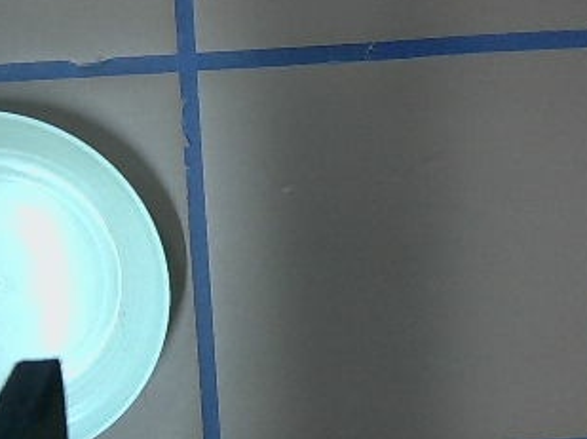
the surface at <378, 88> depth from viewpoint ... 48 centimetres.
the surface at <411, 175> distance from lens ... 50 centimetres.
sensor-to-surface at <553, 312> distance ... 52 centimetres.
measured depth of the surface at <181, 289> ... 51 centimetres.
camera-to-surface at <548, 324> distance ... 52 centimetres.
